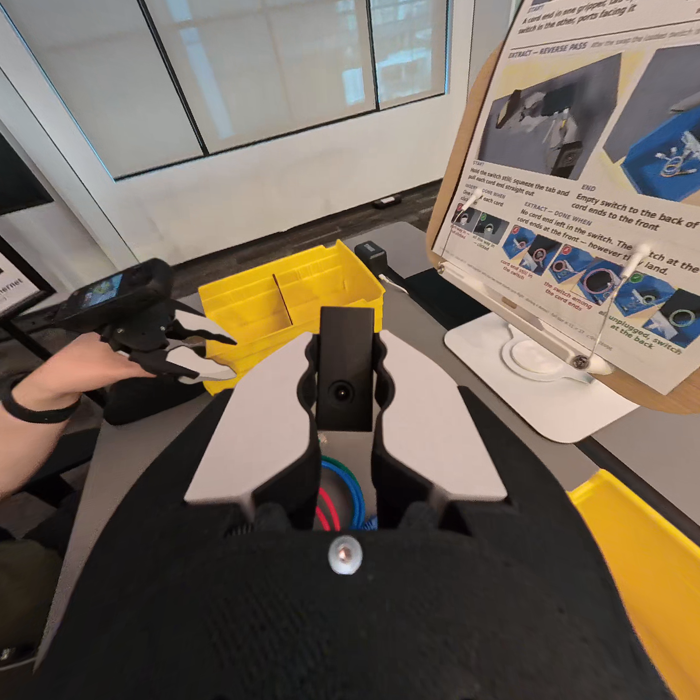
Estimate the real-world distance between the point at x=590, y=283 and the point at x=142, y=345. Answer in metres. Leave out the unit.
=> 0.431
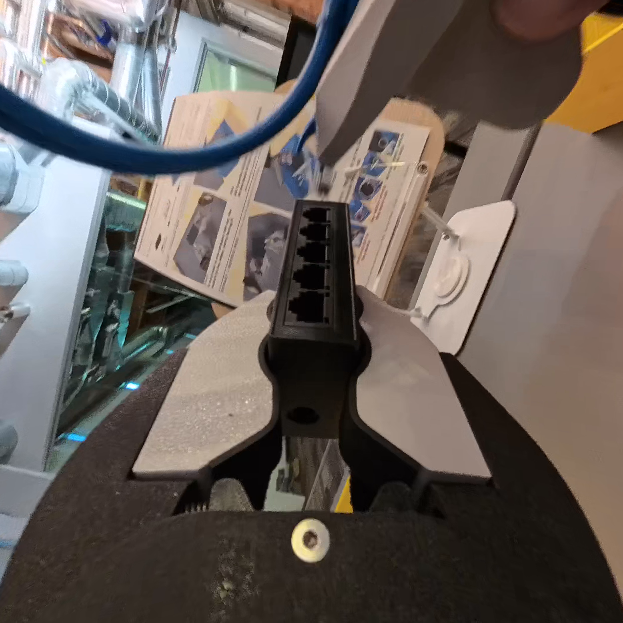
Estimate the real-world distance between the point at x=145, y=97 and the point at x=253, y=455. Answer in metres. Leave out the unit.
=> 3.972
